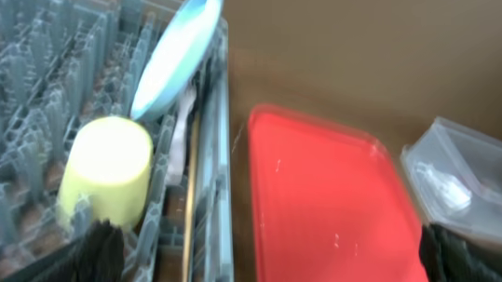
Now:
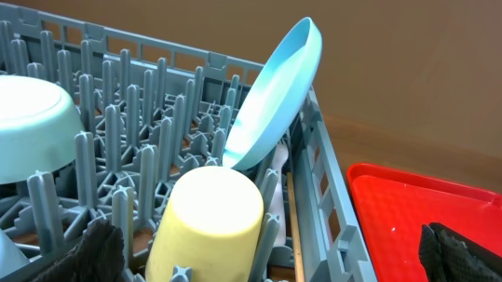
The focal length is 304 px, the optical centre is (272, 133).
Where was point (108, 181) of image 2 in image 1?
[19, 114]
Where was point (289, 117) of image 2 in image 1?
[186, 77]
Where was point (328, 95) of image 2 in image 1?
[249, 35]
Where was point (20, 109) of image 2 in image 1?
out of view
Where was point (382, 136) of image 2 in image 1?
[293, 79]
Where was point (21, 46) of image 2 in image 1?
out of view
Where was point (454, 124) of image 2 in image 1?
[356, 74]
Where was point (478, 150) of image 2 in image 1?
[371, 98]
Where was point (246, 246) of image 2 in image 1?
[137, 180]
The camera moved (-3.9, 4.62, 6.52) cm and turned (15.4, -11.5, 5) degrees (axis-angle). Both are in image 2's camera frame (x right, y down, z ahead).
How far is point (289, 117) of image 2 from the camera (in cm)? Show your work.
In image 1: (186, 77)
Lens distortion: small
Without the rotation = (186, 77) rotated by (-15.4, 11.5, -5) degrees = (249, 165)
Disparity in y = 165 - 117 = 48 px
Pixels from centre = 165 - 133 = 32 px
Depth = (focal length * move down - pixels from centre * move ahead) / disparity = (304 * 4.62 - 32 * 6.52) / 48 = (1404.48 - 208.64) / 48 = 1195.84 / 48 = 24.9 cm
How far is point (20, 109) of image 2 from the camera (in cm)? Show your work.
In image 1: out of view, so can't triangulate
Depth by eye ~ 23.9 cm
